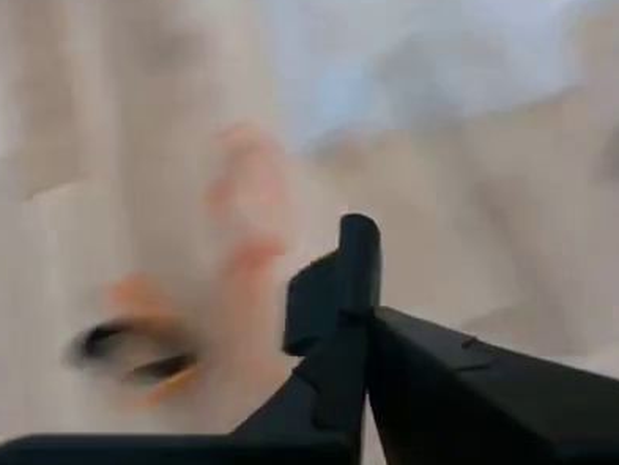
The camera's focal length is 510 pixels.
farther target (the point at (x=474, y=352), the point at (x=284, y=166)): the point at (x=284, y=166)
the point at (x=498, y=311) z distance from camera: 23.0 cm
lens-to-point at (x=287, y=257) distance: 25.4 cm
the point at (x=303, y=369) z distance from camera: 7.6 cm
